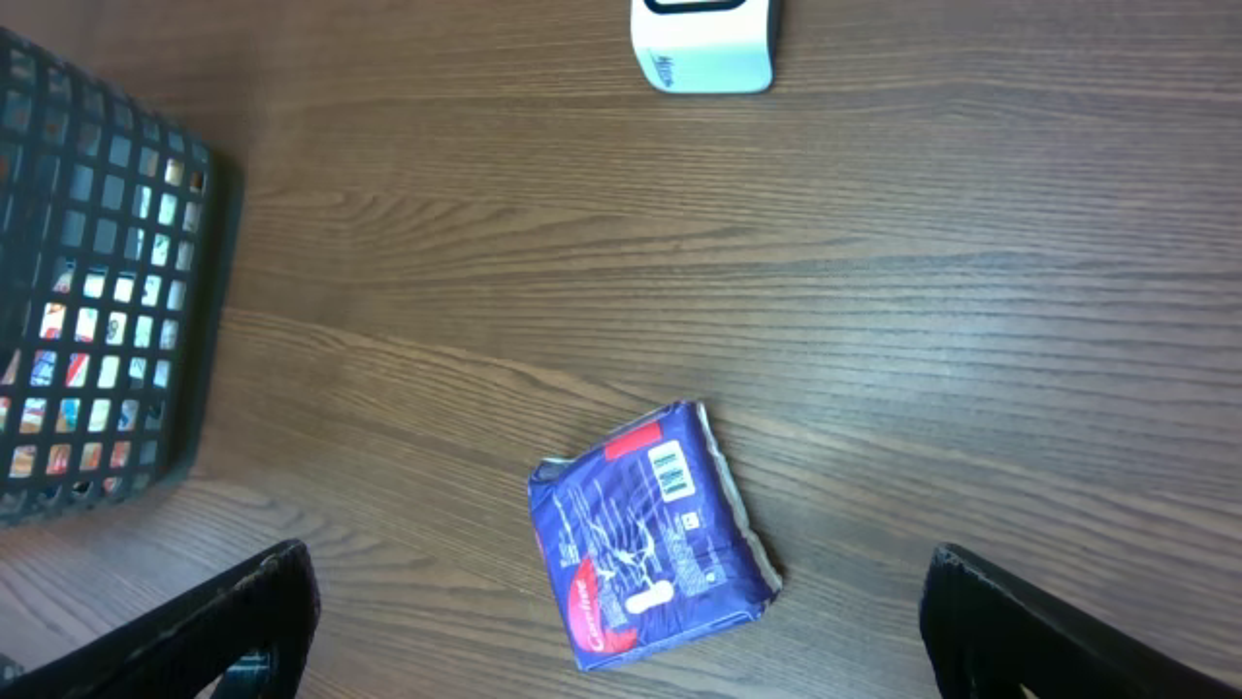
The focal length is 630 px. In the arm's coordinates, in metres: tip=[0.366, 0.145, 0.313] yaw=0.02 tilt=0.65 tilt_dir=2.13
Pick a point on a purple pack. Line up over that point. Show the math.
Purple pack: pixel (662, 573)
Spot straight below the gripper: (805, 461)
Offset right in the picture ≈ -0.075 m
Offset up in the picture ≈ -0.062 m
Picture right, in the arm's axes = (cos(yaw), sin(yaw)) = (cos(0.02), sin(0.02)) = (1.000, 0.020)
Picture up, in the arm's axes = (-sin(yaw), cos(yaw)) = (-0.020, 1.000)
Move = offset right × picture right + offset up × picture up = -0.075 × (1.000, 0.020) + (-0.062) × (-0.020, 1.000) = (-0.074, -0.064) m
New position = tip + move = (0.366, 0.145) + (-0.074, -0.064) = (0.292, 0.081) m
Length of the move = √((-0.074)² + (-0.064)²) = 0.098 m
Lined up before the move (within 0.02 m)? 0.098 ≥ 0.02, so no
